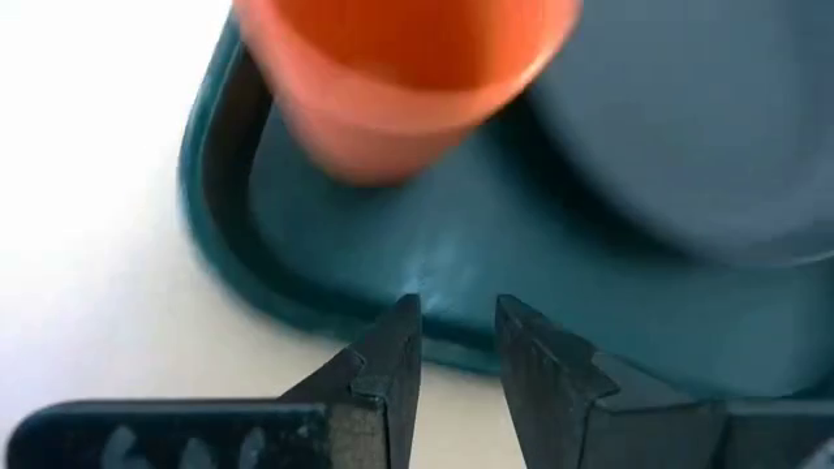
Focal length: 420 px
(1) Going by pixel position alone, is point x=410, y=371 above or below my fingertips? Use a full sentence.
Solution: In the frame, point x=410, y=371 is below the fingertips.
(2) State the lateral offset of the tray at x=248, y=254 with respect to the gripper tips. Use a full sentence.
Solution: Measured left/right from the fingertips, the tray at x=248, y=254 sits 8.7 centimetres left.
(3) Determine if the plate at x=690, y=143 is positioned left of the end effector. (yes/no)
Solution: No
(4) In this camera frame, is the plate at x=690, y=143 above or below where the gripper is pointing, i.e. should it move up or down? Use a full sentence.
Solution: For pointing at the plate at x=690, y=143, the required shift in the wrist image is up.
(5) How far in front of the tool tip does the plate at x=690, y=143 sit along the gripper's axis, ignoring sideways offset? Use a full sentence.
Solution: In the gripper's forward direction, the gap from the tips to the plate at x=690, y=143 measures 14.8 centimetres.
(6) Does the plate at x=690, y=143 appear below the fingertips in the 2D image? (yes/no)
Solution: No.
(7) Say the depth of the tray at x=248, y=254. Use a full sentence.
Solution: In camera coordinates, the tray at x=248, y=254 has a depth of 18.7 centimetres.
